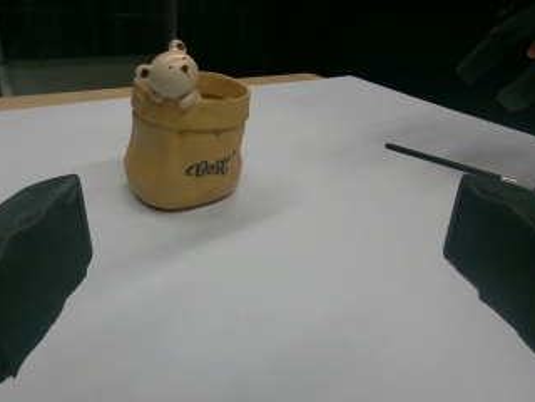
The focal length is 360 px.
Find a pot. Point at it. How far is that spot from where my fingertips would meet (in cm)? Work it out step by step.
Where the fingertips would meet: at (258, 185), depth ≈ 10.8 cm
Pot: at (186, 143), depth ≈ 22.2 cm
Ahead = object depth - fingertip depth = 22.2 - 10.8 = 11.4 cm
Right of the fingertips ≈ -3.9 cm
Down from the fingertips ≈ -3.1 cm
Distance = sqrt(ahead^2 + right^2 + down^2) = sqrt(11.4^2 + (-3.9)^2 + (-3.1)^2) = 12.4 cm
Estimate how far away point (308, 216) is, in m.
0.265
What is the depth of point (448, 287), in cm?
22.0
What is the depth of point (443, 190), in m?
0.332
